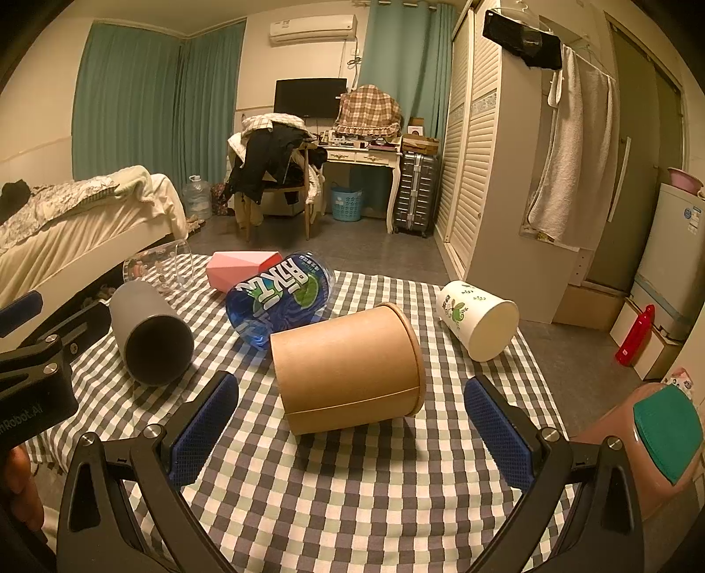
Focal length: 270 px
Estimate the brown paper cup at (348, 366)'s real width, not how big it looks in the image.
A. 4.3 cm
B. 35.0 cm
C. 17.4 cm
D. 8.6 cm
D

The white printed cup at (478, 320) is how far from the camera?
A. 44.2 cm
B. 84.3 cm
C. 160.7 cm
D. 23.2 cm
D

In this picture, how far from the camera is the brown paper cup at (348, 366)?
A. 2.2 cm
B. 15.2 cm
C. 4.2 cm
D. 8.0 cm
B

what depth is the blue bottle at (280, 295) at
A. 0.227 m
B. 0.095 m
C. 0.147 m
A

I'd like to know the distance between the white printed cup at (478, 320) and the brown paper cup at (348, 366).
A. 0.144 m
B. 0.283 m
A

